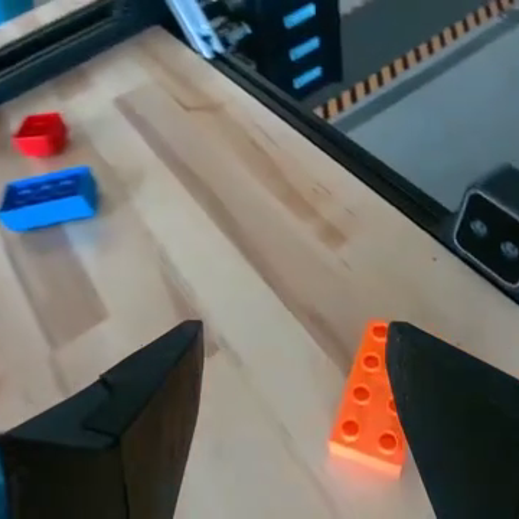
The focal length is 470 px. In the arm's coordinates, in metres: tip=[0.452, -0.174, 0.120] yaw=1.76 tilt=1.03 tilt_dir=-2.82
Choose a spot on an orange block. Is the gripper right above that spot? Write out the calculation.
Orange block: pixel (368, 438)
Going straight down, the gripper lands at: (346, 481)
Gap right in the image ≈ 0.012 m
Gap up in the image ≈ 0.015 m
Image right, in the arm's axes = (cos(yaw), sin(yaw)) = (cos(1.76), sin(1.76)) = (-0.188, 0.982)
Image up, in the arm's axes = (-sin(yaw), cos(yaw)) = (-0.982, -0.188)
Move = gap right · image right + gap up · image up = 0.012 · (-0.188, 0.982) + 0.015 · (-0.982, -0.188) = (-0.017, 0.009) m
Goal = tip + move = (0.452, -0.174) + (-0.017, 0.009) = (0.435, -0.165) m
Distance to move = √((-0.017)² + 0.009²) = 0.019 m
Lined up (within 0.02 m)? 0.019 < 0.02, so yes
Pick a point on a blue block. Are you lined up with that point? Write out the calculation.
Blue block: pixel (51, 199)
Going straight down, the gripper lands at: (346, 481)
Gap right in the image ≈ -0.187 m
Gap up in the image ≈ 0.189 m
Image right, in the arm's axes = (cos(yaw), sin(yaw)) = (cos(1.76), sin(1.76)) = (-0.188, 0.982)
Image up, in the arm's axes = (-sin(yaw), cos(yaw)) = (-0.982, -0.188)
Move = gap right · image right + gap up · image up = -0.187 · (-0.188, 0.982) + 0.189 · (-0.982, -0.188) = (-0.150, -0.219) m
Goal = tip + move = (0.452, -0.174) + (-0.150, -0.219) = (0.302, -0.393) m
Distance to move = √((-0.150)² + (-0.219)²) = 0.265 m
Lined up (within 0.02 m)? 0.265 ≥ 0.02, so no
